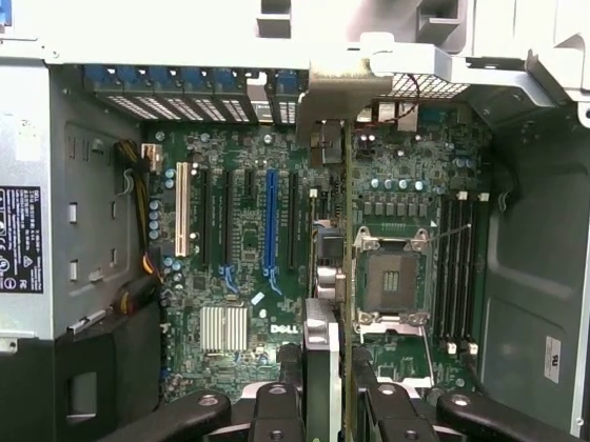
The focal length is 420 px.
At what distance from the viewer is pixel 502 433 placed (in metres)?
0.087

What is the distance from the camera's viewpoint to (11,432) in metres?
0.253

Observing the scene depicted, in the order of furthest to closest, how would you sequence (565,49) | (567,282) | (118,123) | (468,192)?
(468,192) → (118,123) → (567,282) → (565,49)

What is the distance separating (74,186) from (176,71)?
10.2cm

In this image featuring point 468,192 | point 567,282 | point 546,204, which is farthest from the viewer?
point 468,192

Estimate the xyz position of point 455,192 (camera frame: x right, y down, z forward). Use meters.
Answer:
(0.152, -0.027, 0.390)

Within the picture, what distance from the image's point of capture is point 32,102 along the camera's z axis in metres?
0.244

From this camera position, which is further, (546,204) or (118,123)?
(118,123)

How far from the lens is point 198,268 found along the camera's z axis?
394mm

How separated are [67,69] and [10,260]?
0.123 metres

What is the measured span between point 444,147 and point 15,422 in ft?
1.290

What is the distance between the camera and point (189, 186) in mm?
384

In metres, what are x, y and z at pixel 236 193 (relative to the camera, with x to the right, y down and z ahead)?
(-0.055, -0.026, 0.391)

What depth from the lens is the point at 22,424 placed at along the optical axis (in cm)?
25.3

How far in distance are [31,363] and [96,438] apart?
69 millimetres

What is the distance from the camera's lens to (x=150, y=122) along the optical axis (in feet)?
1.280

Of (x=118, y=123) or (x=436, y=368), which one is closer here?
(x=118, y=123)

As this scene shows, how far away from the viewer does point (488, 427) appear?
0.295 ft

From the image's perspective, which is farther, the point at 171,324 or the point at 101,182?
the point at 171,324

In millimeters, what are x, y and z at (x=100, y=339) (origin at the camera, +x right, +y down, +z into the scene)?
(-130, 79, 275)

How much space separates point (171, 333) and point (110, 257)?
0.351ft

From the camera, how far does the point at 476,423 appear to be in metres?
0.092

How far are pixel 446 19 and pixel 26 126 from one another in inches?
13.11
